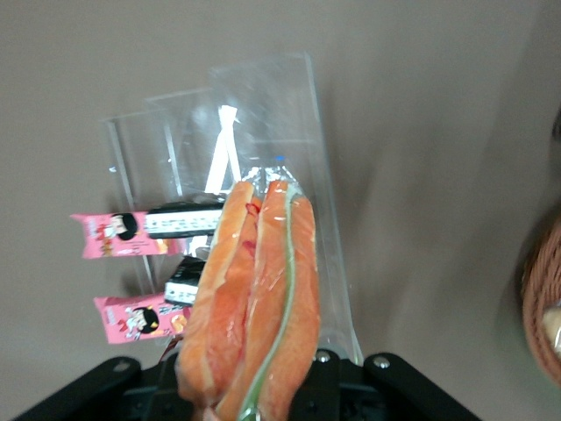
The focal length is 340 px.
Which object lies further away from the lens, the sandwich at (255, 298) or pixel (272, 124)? pixel (272, 124)
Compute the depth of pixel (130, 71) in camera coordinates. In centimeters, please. ~40.4 centimeters
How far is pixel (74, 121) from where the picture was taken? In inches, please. ~16.4 inches
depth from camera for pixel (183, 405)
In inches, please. ~3.2 inches
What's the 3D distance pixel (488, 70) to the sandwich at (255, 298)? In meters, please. ~0.418 meters
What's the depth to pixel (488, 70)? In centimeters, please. ~38.8 centimeters
